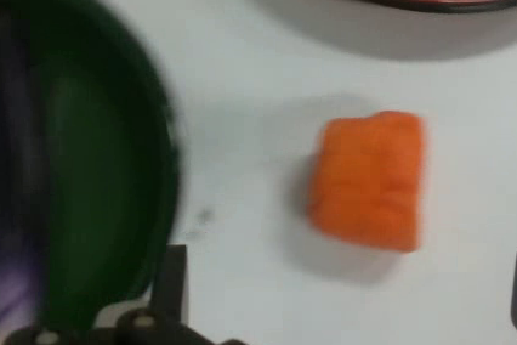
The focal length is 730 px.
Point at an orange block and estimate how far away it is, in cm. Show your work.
Position in the image: (365, 185)
Endpoints: (363, 243), (370, 118)
Size in the image = √((370 − 363)² + (243 − 118)²) = 125 px
Physical size ≈ 5.6 cm
Distance from the camera = focal length × physical size / size in the image = 730 × 5.6 / 125 = 32.7 cm
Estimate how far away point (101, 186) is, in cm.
36.5
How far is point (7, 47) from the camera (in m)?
0.350
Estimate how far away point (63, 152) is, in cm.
37.0
